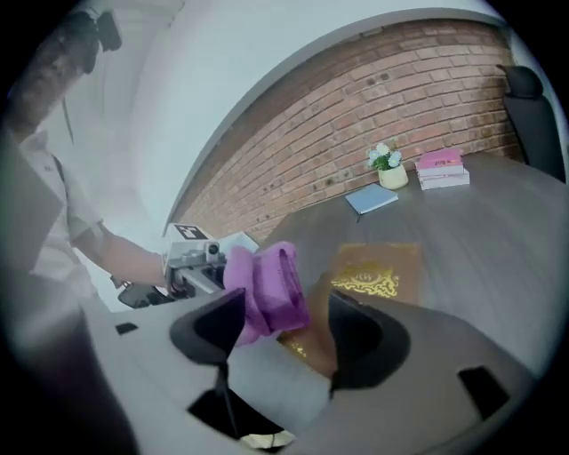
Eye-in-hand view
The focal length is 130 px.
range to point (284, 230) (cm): 66.3
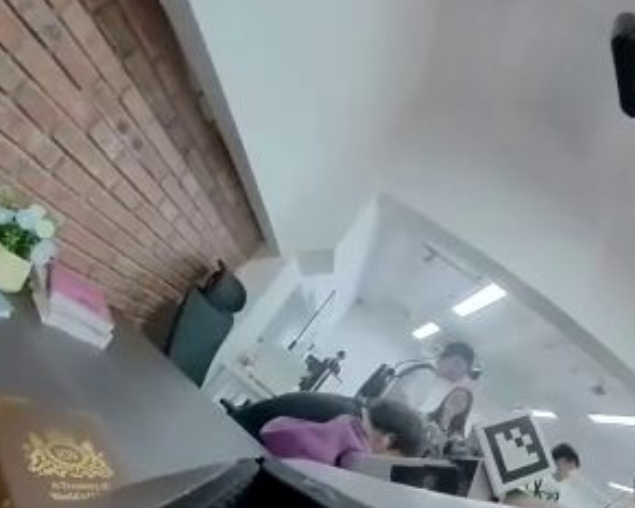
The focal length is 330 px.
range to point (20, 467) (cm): 16.4
